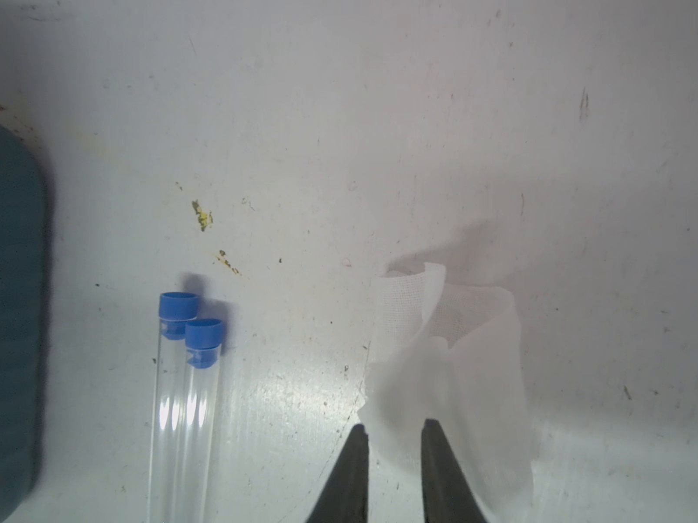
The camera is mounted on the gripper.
Measured from the camera, the farther of the spot at (413, 50) and the spot at (30, 62) is the spot at (30, 62).
Of the two, the spot at (573, 445) and the spot at (169, 312), the one nearest the camera is the spot at (573, 445).
The distance separating the spot at (683, 286) and the spot at (169, 312) is roughly 0.217 m.
The straight-line distance between the spot at (413, 50) and the spot at (30, 62) is 0.214 m.
